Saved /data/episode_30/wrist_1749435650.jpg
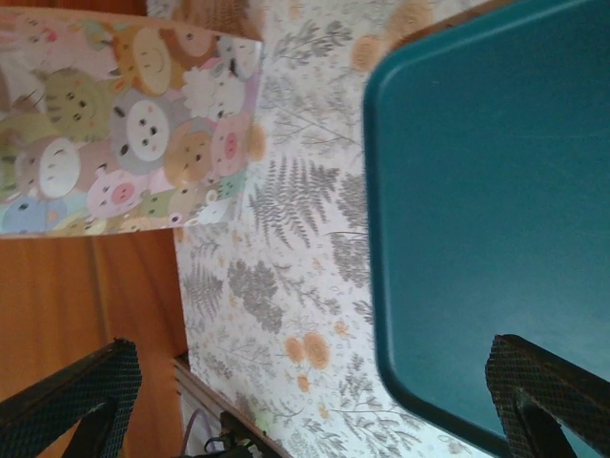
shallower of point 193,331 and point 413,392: point 413,392
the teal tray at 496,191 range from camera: 22.2 cm
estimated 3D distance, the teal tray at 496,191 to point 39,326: 68.6 cm
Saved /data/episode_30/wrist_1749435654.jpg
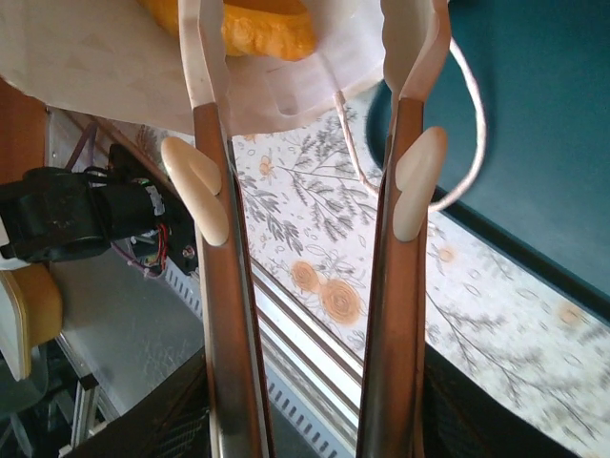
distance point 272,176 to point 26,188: 22.1 cm
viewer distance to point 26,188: 32.9 cm
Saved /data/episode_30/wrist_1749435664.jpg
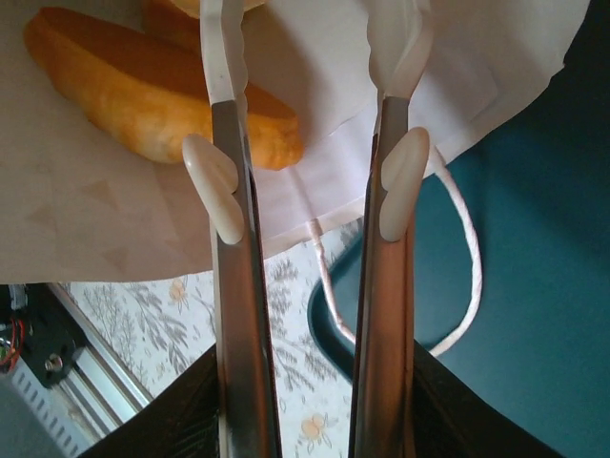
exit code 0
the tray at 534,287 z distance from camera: 18.7 cm
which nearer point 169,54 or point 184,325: point 169,54
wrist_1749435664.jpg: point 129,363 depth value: 30.8 cm
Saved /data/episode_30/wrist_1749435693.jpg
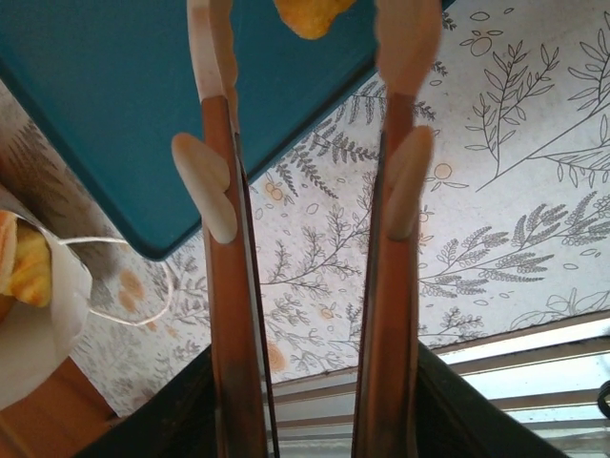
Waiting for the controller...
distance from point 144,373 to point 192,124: 40.0 cm
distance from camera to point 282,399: 34.9 cm
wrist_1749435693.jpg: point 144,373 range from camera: 50.6 cm
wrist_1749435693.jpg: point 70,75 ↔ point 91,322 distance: 36.6 cm
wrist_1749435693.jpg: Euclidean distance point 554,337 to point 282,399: 24.3 cm
